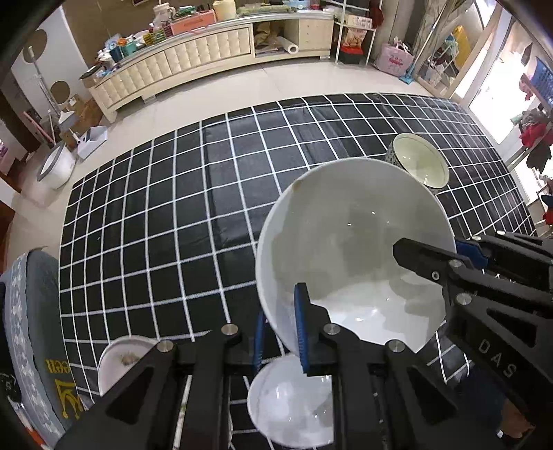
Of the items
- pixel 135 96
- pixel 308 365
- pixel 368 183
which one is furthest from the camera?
pixel 135 96

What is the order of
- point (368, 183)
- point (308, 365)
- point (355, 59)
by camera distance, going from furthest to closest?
1. point (355, 59)
2. point (368, 183)
3. point (308, 365)

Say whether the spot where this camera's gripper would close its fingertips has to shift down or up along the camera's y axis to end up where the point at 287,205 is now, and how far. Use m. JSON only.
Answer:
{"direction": "up", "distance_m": 0.048}

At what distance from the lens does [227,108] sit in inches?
38.53

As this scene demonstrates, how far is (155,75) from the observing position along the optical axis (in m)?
0.913

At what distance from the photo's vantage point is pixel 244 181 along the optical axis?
289 millimetres

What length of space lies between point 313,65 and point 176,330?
65.62 inches

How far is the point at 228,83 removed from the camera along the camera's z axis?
1.078 metres

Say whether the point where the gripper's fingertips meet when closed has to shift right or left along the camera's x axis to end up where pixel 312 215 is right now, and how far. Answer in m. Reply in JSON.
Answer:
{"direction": "right", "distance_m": 0.019}

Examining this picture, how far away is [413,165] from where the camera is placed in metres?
0.290

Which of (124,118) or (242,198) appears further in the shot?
(124,118)

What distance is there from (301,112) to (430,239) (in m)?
0.329

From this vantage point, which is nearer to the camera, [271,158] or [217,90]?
[271,158]

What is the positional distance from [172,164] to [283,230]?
0.944 feet

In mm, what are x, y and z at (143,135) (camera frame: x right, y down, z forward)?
(-781, -552, 938)

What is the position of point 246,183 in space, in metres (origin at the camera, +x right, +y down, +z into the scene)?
(-0.047, -0.067, 0.288)

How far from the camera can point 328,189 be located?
4.53 inches

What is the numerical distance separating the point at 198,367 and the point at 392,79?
1910 mm

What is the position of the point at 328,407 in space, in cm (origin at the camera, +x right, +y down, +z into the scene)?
(5.6, 20.1, 17.7)

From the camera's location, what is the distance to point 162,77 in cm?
95.1

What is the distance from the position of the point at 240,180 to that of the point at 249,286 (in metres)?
0.147

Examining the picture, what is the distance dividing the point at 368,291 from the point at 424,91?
6.375 ft

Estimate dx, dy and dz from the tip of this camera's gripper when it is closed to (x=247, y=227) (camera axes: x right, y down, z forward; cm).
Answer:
(-4.1, -4.1, 13.4)

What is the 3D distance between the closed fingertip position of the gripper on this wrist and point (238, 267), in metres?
0.126

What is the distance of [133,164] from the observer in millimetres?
312

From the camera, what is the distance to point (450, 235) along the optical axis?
0.096 metres
